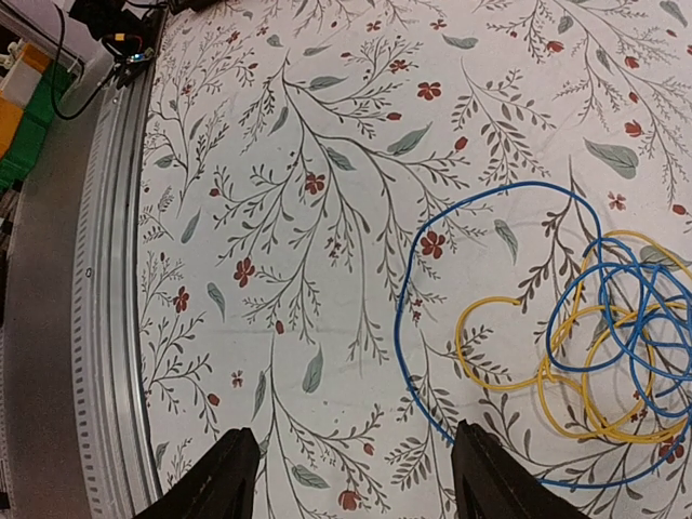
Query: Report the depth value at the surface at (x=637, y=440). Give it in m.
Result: Looks like 0.114 meters.
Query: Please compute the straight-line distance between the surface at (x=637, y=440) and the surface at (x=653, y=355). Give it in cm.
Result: Straight line: 4.0 centimeters.
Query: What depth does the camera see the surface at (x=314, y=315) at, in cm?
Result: I'd estimate 20.6 centimeters.
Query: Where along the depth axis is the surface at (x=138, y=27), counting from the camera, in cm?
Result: It's 43.4 centimeters away.
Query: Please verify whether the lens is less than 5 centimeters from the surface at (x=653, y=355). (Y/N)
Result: N
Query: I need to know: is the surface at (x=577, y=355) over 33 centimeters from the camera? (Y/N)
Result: N
